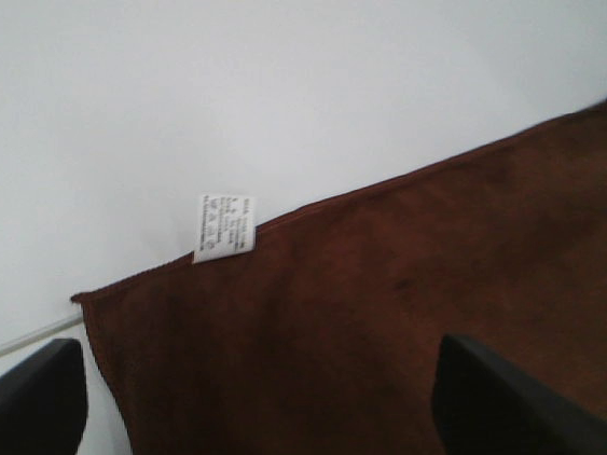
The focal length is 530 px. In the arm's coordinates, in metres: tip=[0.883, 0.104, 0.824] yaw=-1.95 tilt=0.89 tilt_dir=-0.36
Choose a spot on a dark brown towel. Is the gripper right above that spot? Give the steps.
Dark brown towel: pixel (267, 371)
Spot straight below the gripper: (257, 449)
Offset right in the image ≈ 0.004 m
Offset up in the image ≈ 0.031 m
Image right, in the arm's axes = (cos(yaw), sin(yaw)) = (cos(-1.95), sin(-1.95)) = (-0.370, -0.929)
Image up, in the arm's axes = (-sin(yaw), cos(yaw)) = (0.929, -0.370)
Move = offset right * image right + offset up * image up = 0.004 * (-0.370, -0.929) + 0.031 * (0.929, -0.370) = (0.027, -0.015) m
Goal = tip + move = (0.883, 0.104) + (0.027, -0.015) = (0.910, 0.089) m
Length of the move = sqrt(0.027^2 + (-0.015)^2) = 0.031 m
Lined up (within 0.02 m)? 0.031 >= 0.02, so no
